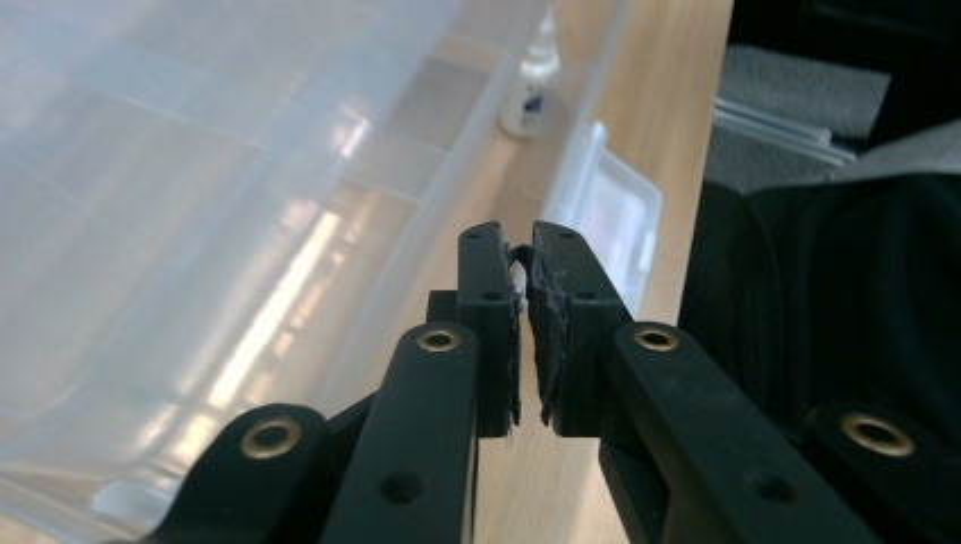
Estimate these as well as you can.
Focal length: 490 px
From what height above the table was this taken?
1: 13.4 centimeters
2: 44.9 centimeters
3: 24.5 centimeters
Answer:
3
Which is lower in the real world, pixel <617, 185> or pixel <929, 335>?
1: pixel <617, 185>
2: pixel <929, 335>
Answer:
2
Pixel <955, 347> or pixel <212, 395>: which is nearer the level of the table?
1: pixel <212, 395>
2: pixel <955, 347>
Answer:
1
